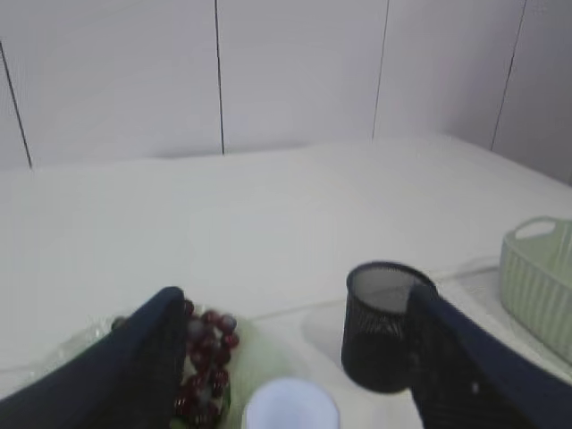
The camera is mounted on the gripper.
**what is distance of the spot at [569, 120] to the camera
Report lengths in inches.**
I'd estimate 47.6 in.

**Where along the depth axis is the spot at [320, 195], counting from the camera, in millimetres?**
It's about 801 mm away.

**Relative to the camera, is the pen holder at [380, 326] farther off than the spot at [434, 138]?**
No.

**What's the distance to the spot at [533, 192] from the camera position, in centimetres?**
Roughly 82.6 cm from the viewpoint.

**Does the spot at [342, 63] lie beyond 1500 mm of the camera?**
No.

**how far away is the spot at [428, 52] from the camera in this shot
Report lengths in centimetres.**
About 100.6 cm.

